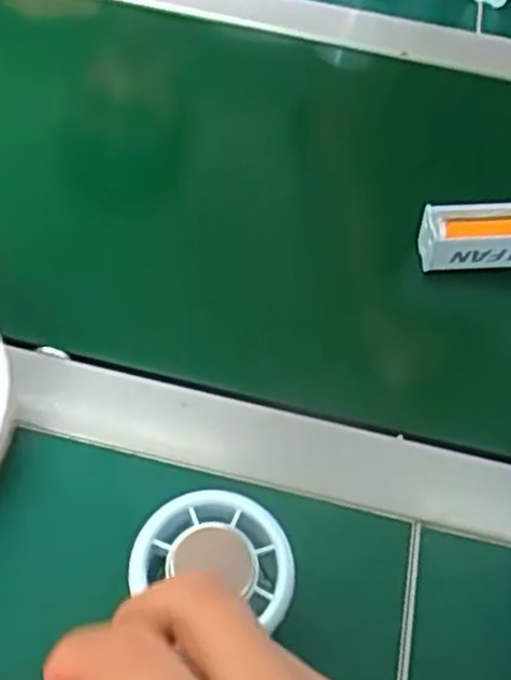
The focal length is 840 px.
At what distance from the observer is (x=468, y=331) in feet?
1.715

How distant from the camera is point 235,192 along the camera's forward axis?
1269 mm

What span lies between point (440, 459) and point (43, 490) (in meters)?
0.192

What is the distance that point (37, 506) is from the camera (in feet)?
1.329

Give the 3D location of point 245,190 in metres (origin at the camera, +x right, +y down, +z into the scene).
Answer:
(-0.015, -0.225, 1.262)

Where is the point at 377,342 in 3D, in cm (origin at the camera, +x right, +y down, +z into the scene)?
(7.7, 0.1, 53.9)

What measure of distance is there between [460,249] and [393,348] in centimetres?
9.6

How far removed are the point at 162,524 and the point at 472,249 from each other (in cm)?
25.0

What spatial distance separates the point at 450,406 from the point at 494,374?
0.036 m

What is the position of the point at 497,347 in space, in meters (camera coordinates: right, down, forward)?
(0.149, 0.004, 0.525)

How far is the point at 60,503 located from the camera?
1.341 feet

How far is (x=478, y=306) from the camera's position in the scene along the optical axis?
20.15 inches

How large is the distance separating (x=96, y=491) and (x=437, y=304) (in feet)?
0.772

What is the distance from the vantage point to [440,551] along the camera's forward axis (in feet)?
1.273

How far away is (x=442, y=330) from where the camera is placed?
525 millimetres

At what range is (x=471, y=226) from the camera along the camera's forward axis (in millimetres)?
467

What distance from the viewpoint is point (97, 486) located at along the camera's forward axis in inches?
16.19
